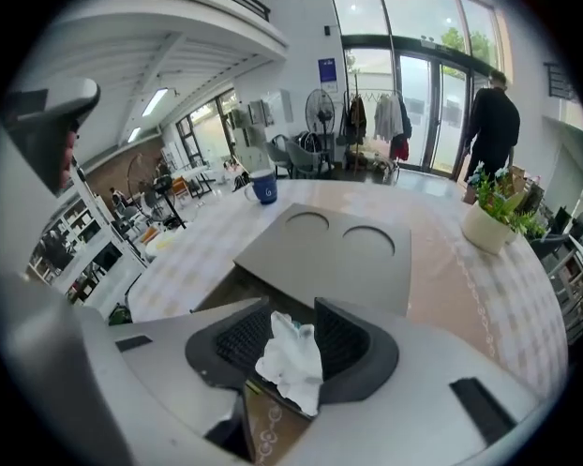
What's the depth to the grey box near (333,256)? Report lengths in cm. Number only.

20

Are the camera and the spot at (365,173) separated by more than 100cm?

yes

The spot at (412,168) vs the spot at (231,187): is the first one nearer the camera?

yes

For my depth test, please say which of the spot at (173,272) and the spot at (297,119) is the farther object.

spot at (297,119)

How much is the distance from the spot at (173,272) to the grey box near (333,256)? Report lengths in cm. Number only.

34

